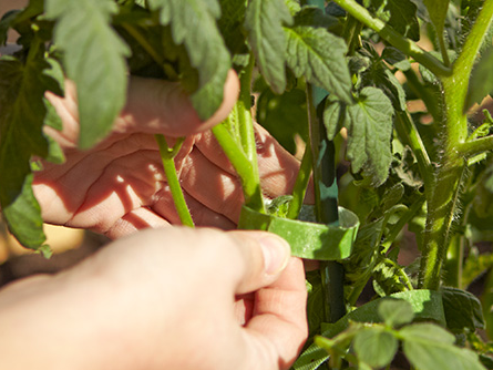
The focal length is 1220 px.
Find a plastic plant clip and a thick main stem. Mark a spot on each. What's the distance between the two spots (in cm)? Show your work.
Plastic plant clip: pixel (308, 233), depth ≈ 56.9 cm
Thick main stem: pixel (459, 127), depth ≈ 58.7 cm
Offset in the image plane ≈ 8.8 cm
Depth offset = 58.7 − 56.9 = 1.8 cm
Straight-line distance = √(offset in the image plane² + depth offset²) = √(8.8² + 1.8²) = 9.0 cm
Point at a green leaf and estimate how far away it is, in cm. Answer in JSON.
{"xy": [22, 140], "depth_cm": 50.1}
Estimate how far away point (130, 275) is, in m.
0.500
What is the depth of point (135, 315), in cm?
49.5
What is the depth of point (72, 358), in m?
0.478
